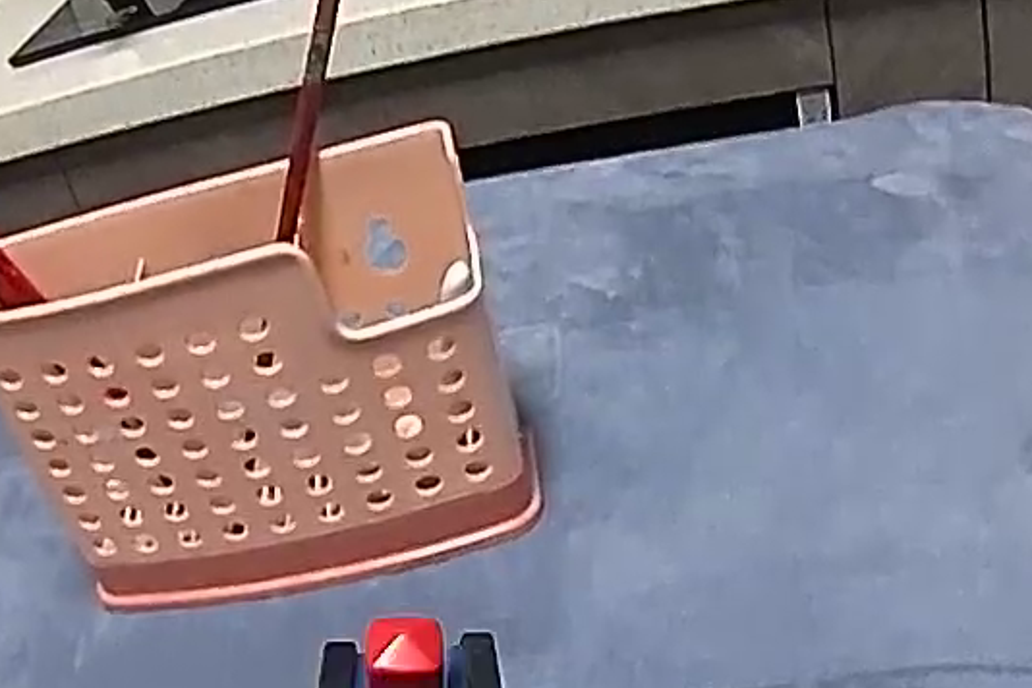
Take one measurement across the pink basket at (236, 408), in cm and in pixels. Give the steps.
Actual span ~ 15.8 cm
Opposite edges: (186, 189), (291, 588)
Span in the image = sqrt((291 - 186)**2 + (588 - 189)**2) = 413 px
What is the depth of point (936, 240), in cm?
52.7
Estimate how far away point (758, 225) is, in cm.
57.2
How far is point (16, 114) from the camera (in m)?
0.88
